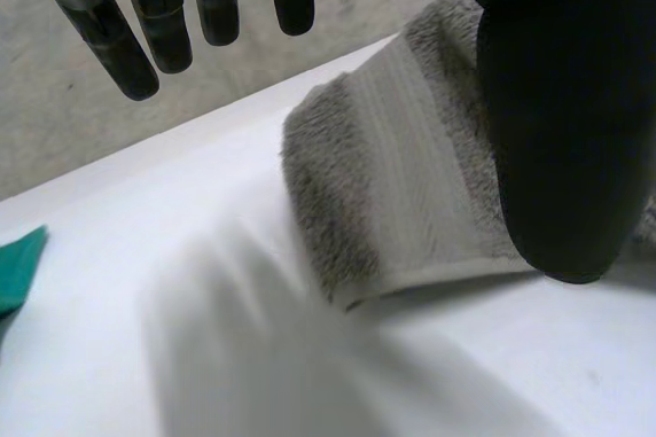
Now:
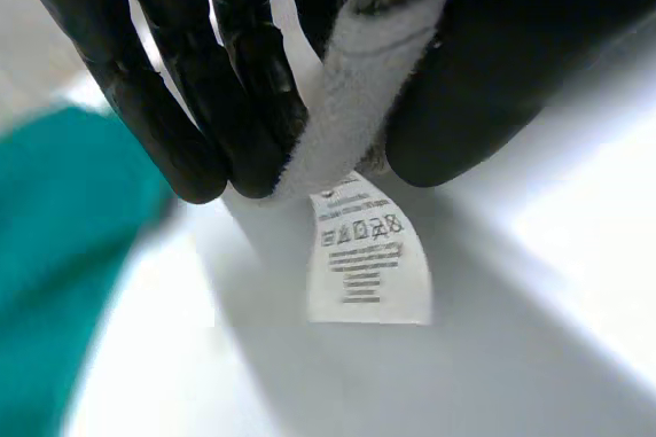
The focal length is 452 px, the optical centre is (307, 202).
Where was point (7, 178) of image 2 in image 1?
out of view
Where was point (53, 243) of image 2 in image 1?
out of view
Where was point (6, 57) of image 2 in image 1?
out of view
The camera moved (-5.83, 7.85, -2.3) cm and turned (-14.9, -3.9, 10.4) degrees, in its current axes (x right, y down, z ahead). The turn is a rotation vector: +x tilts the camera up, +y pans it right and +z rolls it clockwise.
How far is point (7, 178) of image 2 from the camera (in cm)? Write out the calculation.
Match in image 1: out of view, so can't triangulate
Estimated depth ≈ 22.0 cm
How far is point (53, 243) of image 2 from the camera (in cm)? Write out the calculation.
Match in image 1: out of view, so can't triangulate
Estimated depth ≈ 22.1 cm
